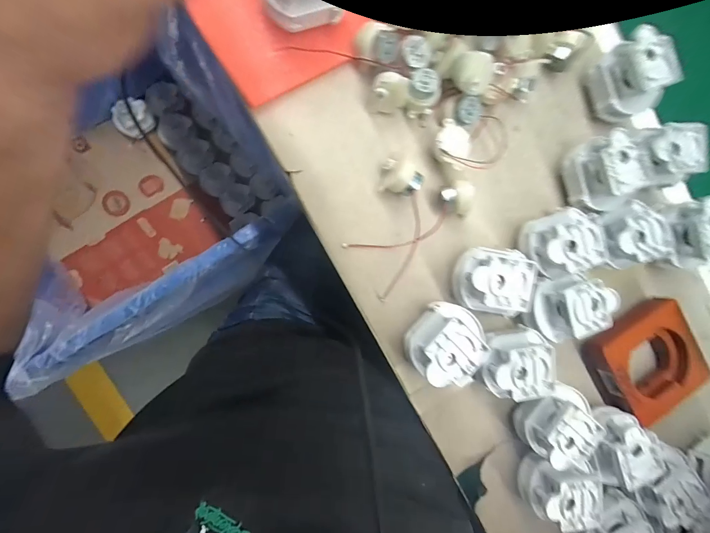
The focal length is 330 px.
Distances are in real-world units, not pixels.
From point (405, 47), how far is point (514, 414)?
0.359 meters

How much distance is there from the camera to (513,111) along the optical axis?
1.050ft

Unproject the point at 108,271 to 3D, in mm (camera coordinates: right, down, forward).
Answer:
(-513, 11, 681)

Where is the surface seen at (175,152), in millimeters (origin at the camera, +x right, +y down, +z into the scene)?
(-377, -238, 687)

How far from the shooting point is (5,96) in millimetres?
124

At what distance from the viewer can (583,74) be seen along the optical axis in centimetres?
32.7

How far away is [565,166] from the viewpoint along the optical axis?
32.2 centimetres

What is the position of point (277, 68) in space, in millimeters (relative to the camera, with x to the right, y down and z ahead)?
(-66, -168, 279)

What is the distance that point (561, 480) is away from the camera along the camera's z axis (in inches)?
11.79

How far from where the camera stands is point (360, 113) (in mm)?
305

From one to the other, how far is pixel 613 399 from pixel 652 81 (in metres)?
0.310

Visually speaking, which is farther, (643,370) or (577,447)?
(643,370)

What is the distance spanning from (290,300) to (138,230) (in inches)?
18.32

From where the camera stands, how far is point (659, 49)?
0.964 feet

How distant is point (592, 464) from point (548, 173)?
29.3 centimetres

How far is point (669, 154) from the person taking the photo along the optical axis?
0.300 m

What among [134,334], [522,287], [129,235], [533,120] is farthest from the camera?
[129,235]

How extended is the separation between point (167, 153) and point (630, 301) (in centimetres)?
82.3

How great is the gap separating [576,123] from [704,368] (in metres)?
0.277

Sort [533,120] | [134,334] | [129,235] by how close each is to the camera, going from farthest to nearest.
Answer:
1. [129,235]
2. [134,334]
3. [533,120]

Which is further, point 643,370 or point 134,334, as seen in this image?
point 134,334

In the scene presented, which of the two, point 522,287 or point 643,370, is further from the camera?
point 643,370

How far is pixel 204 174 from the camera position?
2.158ft
